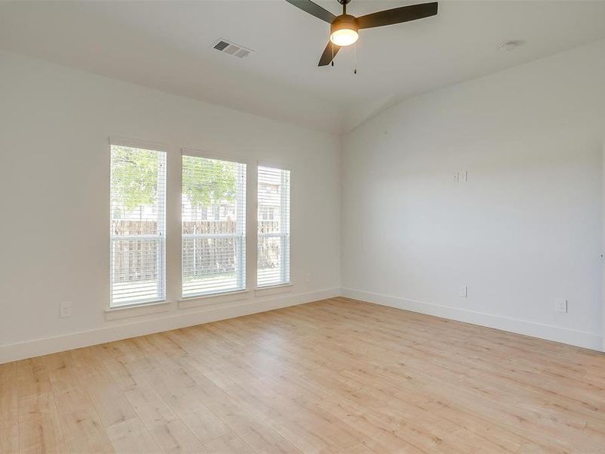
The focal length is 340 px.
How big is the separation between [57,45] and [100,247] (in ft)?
6.59

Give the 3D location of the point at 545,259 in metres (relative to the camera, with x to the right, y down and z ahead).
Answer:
(2.78, 0.37, 3.87)

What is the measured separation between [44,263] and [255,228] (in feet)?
8.17

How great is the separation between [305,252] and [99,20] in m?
3.95

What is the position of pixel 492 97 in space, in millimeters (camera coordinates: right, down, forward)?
(2388, -1618, 4253)

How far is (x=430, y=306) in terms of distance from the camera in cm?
487

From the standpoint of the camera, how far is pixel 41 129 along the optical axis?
336 cm

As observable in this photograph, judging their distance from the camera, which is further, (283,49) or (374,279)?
(374,279)

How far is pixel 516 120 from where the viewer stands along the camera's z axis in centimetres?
408

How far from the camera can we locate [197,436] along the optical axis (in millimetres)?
2069

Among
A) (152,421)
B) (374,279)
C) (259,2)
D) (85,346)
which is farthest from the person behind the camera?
(374,279)

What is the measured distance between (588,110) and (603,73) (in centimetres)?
38

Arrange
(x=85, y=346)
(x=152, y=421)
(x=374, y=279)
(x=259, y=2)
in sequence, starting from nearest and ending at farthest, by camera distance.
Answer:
1. (x=152, y=421)
2. (x=259, y=2)
3. (x=85, y=346)
4. (x=374, y=279)

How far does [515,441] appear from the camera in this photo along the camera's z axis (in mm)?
2017

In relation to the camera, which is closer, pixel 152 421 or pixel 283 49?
pixel 152 421

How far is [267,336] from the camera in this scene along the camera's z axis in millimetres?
3933

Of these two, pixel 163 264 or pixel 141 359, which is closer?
pixel 141 359

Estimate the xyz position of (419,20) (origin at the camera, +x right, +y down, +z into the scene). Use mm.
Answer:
(1085, -1911, 3146)

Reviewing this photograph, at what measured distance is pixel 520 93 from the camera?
158 inches

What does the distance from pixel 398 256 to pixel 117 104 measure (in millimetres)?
4269

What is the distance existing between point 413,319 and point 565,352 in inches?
65.3

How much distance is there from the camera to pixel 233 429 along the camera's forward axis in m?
2.14

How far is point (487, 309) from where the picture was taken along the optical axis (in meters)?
4.32
